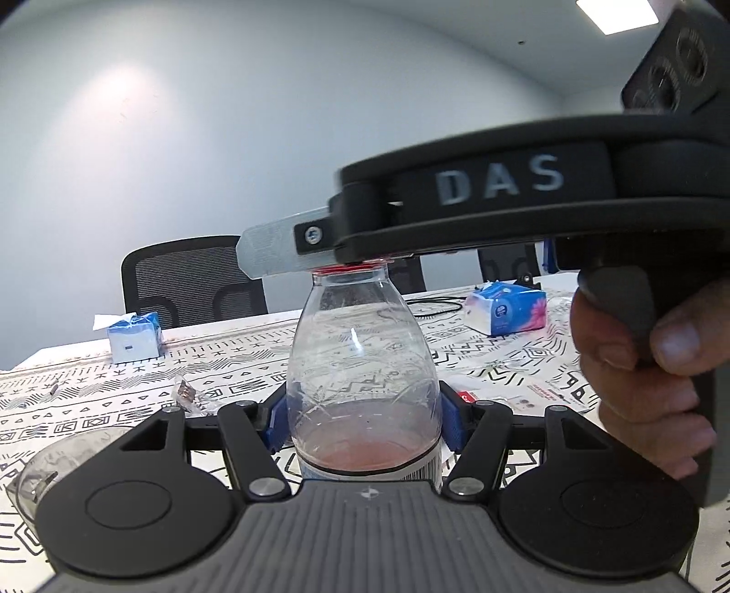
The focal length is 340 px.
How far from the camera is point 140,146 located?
4.269 feet

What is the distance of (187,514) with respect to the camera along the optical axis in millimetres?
49

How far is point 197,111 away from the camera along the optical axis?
1.420 meters

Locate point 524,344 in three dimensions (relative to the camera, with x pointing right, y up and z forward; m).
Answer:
(0.258, -0.051, 0.530)

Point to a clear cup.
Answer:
[44, 465]

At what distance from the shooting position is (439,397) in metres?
0.119

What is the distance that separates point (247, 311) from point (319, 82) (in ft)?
5.118

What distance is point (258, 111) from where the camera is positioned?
1577 millimetres

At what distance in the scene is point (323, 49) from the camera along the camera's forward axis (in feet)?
5.535

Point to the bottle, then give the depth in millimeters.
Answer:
[363, 365], 107 millimeters

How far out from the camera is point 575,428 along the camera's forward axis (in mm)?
78

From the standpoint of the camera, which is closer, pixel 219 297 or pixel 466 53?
pixel 219 297

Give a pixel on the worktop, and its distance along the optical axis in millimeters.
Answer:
(228, 365), 521 millimeters

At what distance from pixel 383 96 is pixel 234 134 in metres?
1.008

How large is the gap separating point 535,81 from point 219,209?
11.062 ft

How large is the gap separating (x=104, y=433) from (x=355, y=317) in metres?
0.367

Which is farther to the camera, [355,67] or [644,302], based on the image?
[355,67]

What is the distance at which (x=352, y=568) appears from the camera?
0.137 ft

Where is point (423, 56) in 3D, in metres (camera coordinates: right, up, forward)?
(0.392, 1.944, 2.019)

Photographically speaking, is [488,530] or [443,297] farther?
[443,297]

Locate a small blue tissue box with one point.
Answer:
[135,338]
